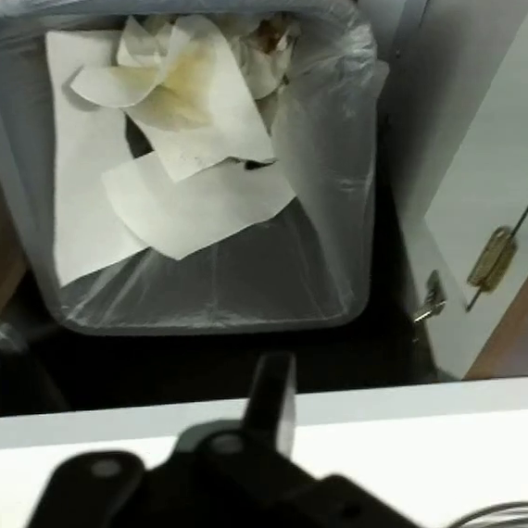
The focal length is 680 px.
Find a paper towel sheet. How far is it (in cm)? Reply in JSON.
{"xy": [97, 242], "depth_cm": 83.9}
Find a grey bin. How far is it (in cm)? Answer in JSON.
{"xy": [279, 279], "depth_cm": 86.7}
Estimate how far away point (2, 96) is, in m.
0.66
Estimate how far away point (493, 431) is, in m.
0.53
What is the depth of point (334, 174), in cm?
74.8
